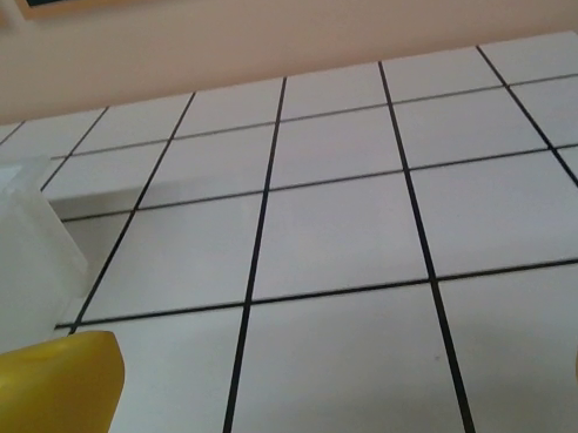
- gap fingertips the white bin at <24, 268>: 8.4 in.
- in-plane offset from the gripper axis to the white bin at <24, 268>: Left by 6.3 in / down by 2.8 in.
